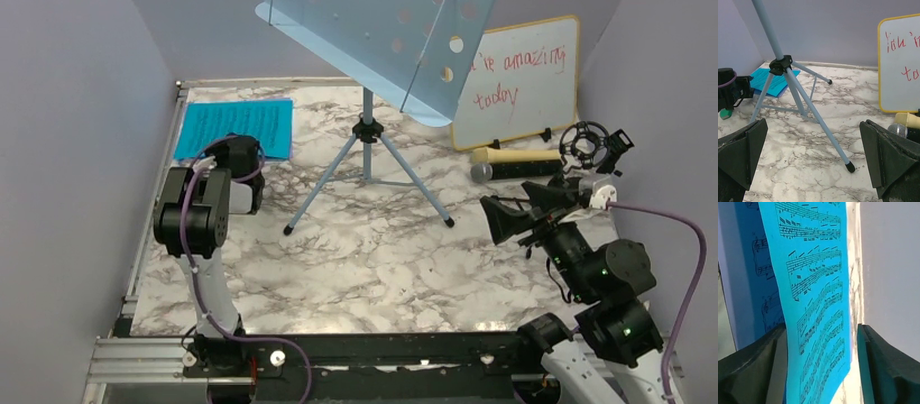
fingers to the cyan sheet at <808, 272> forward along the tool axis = 0.074 m.
the cyan sheet at <808, 272> lateral displacement relative to the gripper = Left 0.016 m.
axial distance tip to the paler sheet at <720, 260> = 0.023 m.
TCP lateral offset to the paler sheet at <720, 260> = Left 0.059 m.
